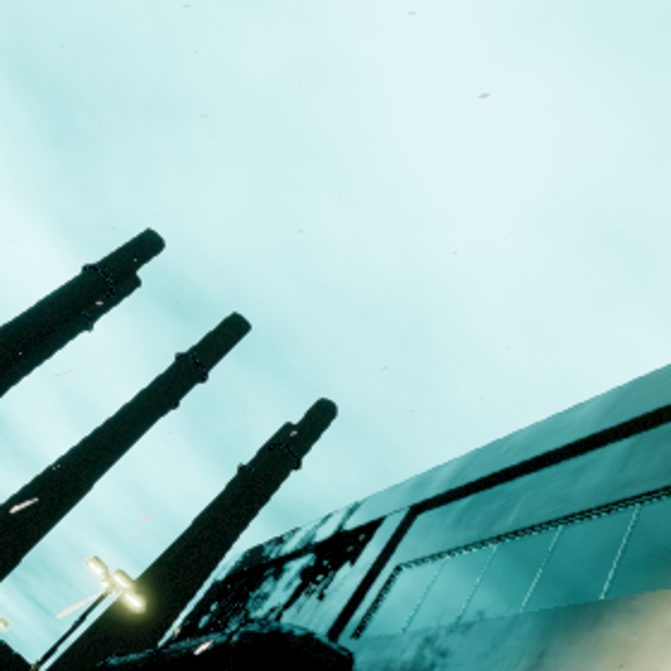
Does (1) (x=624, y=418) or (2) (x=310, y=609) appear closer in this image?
(1) (x=624, y=418)

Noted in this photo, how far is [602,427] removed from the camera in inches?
420

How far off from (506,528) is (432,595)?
67.1 inches

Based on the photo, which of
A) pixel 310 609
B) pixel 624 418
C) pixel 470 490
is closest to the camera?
pixel 624 418

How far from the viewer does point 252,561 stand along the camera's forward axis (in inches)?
900

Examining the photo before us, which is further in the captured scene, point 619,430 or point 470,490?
point 470,490

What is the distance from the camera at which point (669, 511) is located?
8495 mm

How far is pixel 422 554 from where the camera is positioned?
1351 centimetres

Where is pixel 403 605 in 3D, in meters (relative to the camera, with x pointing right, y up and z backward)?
(1.22, -4.33, -12.93)

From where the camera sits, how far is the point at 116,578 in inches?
1188

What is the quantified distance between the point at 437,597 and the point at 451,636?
62.5 inches

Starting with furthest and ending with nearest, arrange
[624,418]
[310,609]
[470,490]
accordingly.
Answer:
[310,609] → [470,490] → [624,418]

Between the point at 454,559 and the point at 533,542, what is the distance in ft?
6.99

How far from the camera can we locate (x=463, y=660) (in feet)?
32.0

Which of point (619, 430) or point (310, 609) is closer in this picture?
point (619, 430)

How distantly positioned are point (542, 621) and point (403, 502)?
693cm

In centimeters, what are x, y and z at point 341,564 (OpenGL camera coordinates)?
(30, -470, -1676)

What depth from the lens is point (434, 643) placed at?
1073 centimetres

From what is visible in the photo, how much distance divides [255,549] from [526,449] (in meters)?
13.2

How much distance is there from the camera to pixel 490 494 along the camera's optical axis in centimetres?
1302

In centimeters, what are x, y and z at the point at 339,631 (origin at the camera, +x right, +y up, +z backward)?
(21, -500, -1389)

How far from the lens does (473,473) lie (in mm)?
13678

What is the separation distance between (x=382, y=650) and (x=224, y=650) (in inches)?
122
